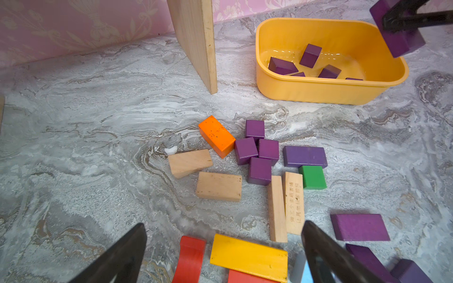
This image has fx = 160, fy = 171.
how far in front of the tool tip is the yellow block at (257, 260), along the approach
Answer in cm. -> 4.4cm
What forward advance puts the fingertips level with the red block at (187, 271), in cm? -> 3.7cm
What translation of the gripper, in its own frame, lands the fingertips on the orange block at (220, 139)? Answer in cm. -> Left: 0.6cm, down: 2.3cm and forward: 15.5cm
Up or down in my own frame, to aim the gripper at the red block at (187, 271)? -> Down
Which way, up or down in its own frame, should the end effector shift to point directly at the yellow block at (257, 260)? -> Down
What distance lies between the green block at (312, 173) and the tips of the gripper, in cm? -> 19.0cm
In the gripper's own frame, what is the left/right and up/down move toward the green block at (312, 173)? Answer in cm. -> Right: 12.9cm and down: 6.0cm
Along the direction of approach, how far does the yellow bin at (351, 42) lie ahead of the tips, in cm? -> 32.5cm
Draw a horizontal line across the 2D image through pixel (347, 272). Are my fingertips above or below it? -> Above
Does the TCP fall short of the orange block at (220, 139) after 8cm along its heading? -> Yes
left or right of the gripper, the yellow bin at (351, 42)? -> Right
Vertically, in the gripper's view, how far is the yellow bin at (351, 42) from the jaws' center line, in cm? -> Up: 10.7cm
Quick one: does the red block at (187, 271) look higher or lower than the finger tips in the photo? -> Lower
